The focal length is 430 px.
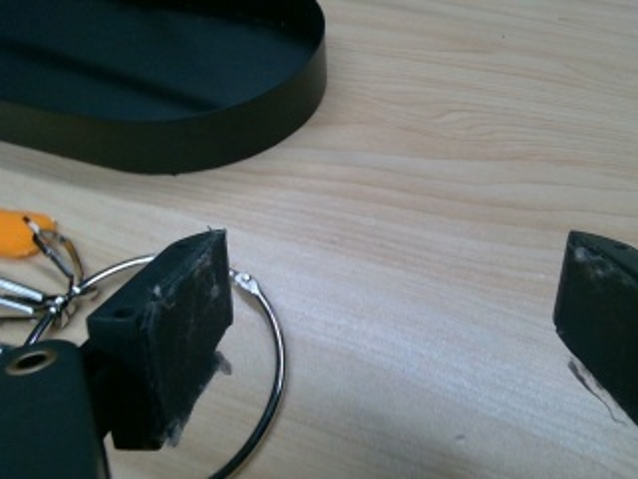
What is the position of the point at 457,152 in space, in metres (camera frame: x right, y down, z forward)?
(0.068, -0.042, 0.206)

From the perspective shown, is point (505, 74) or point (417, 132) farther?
point (505, 74)

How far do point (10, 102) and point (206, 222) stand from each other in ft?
0.329

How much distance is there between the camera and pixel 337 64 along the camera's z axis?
0.849 ft

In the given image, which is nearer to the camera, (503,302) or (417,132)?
(503,302)

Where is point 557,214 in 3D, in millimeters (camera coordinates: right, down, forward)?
(104, -11, 179)

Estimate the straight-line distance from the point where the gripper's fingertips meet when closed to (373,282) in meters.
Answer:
0.054

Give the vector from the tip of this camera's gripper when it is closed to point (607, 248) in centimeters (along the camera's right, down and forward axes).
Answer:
(3.6, -0.5, -3.3)

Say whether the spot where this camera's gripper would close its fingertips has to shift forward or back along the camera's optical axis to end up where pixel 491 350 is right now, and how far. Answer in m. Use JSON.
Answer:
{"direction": "forward", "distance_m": 0.033}

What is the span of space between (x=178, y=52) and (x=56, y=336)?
18.3 cm

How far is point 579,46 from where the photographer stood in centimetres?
26.4

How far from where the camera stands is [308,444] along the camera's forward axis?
0.429ft

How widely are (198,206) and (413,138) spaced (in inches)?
4.25

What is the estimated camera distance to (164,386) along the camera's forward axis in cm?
7.1

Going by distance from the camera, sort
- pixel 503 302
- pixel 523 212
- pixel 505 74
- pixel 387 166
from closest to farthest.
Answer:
1. pixel 503 302
2. pixel 523 212
3. pixel 387 166
4. pixel 505 74

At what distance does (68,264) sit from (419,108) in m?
0.179

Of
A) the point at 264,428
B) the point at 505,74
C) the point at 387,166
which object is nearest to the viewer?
the point at 264,428

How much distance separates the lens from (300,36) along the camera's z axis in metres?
0.271

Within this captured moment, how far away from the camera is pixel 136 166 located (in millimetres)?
204

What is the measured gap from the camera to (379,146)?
211mm

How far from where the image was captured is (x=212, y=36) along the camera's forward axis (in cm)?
27.9

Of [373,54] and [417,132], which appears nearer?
[417,132]

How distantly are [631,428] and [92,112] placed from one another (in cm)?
27.0

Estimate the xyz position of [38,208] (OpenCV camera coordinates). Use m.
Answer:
(-0.120, -0.013, 0.198)

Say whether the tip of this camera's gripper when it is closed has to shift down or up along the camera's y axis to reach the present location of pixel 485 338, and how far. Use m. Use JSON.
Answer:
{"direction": "down", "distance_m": 0.028}

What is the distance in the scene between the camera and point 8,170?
0.213 meters

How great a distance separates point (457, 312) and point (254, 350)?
73 millimetres
